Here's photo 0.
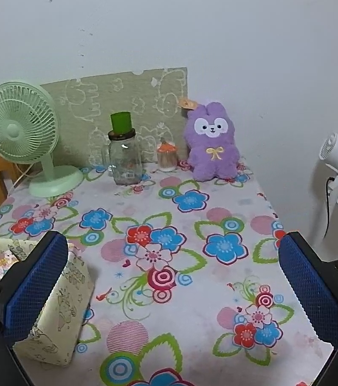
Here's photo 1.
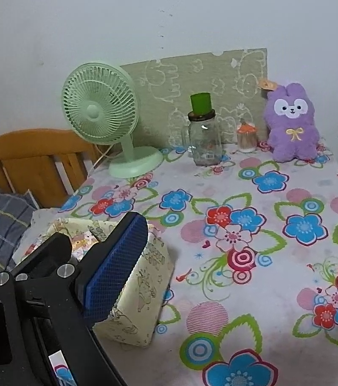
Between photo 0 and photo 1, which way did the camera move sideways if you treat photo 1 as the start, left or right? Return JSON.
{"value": "right"}
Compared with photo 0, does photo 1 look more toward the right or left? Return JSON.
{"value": "left"}
